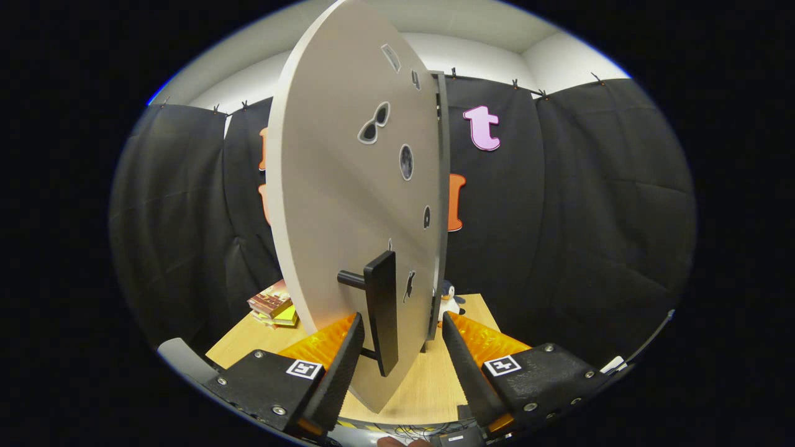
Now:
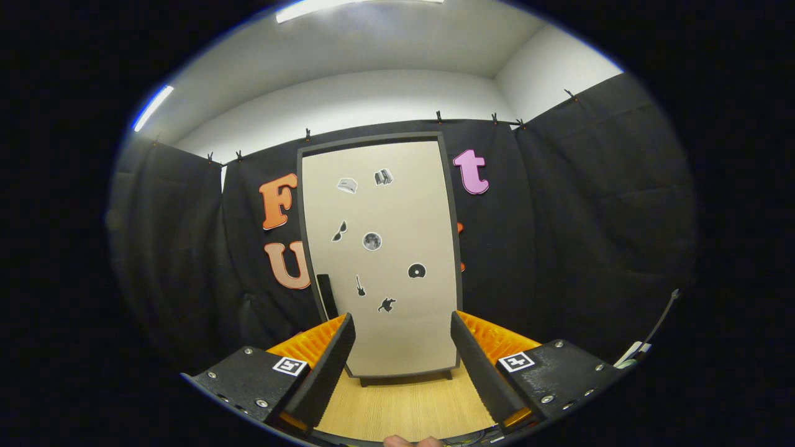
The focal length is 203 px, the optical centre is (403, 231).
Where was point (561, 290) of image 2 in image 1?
[561, 272]
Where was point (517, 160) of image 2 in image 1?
[534, 125]
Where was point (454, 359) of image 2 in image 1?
[433, 334]
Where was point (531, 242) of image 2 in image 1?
[537, 213]
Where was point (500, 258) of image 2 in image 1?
[501, 224]
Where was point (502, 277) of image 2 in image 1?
[500, 246]
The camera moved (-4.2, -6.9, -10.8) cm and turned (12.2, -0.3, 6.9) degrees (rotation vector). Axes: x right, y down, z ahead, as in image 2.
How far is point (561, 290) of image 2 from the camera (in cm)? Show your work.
Match in image 1: (561, 272)
Lens distortion: too large to triangulate
Estimated depth: about 78.2 cm
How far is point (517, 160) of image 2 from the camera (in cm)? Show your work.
Match in image 1: (534, 125)
Lens distortion: too large to triangulate
Estimated depth: about 99.1 cm
